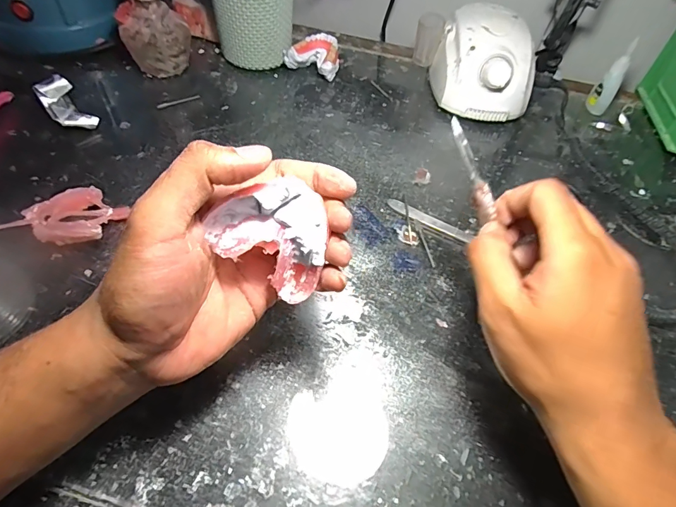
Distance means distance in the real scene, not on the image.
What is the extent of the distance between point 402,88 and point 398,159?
0.143 metres

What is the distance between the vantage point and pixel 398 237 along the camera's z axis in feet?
1.176

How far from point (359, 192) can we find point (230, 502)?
26.9cm

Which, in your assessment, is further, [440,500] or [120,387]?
[440,500]

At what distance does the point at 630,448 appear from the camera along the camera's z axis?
17.8cm

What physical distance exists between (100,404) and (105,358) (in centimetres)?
2.7

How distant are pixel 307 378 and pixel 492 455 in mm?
128

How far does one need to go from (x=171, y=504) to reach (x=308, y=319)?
0.456 feet

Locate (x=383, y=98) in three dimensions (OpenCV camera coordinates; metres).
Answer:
(0.055, -0.188, 0.493)

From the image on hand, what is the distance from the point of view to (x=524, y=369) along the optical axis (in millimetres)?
198

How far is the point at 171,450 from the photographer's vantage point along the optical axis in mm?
245

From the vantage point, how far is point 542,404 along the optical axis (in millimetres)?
196

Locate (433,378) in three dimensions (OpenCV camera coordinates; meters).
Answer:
(0.067, 0.088, 0.285)

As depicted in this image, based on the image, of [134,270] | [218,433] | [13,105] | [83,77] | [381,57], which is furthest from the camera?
[381,57]

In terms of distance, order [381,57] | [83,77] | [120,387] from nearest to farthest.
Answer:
[120,387]
[83,77]
[381,57]

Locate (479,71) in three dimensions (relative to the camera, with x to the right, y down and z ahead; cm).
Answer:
(15.4, -19.8, 44.3)

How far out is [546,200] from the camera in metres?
0.213

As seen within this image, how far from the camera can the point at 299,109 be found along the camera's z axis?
46.8 cm

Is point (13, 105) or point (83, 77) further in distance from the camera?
point (83, 77)

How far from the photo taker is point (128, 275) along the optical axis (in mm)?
169

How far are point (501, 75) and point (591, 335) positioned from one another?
0.342 metres

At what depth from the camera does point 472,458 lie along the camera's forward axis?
25.7cm
